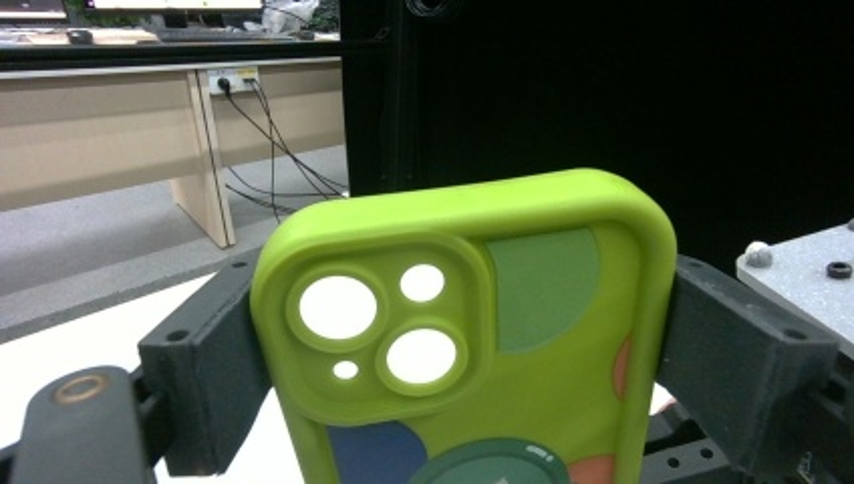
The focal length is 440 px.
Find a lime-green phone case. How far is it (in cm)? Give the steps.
Location: (460, 303)
Endpoints: (256, 326), (661, 326)
Apparent span = 661 - 256 = 405 px
Actual span ≈ 7.8 cm
Distance = focal length * actual span / apparent span = 440 * 7.8 / 405 = 8.5 cm
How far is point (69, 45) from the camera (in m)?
0.838
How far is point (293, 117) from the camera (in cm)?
167.5
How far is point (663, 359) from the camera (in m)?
0.090
